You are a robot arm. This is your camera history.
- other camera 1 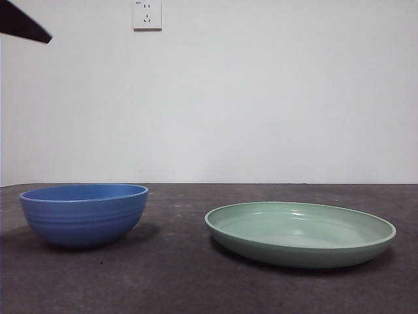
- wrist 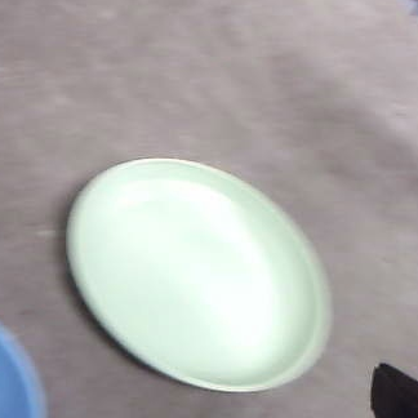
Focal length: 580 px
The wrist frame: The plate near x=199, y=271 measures 21.0 centimetres across.
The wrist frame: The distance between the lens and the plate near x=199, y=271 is 45.9 centimetres.
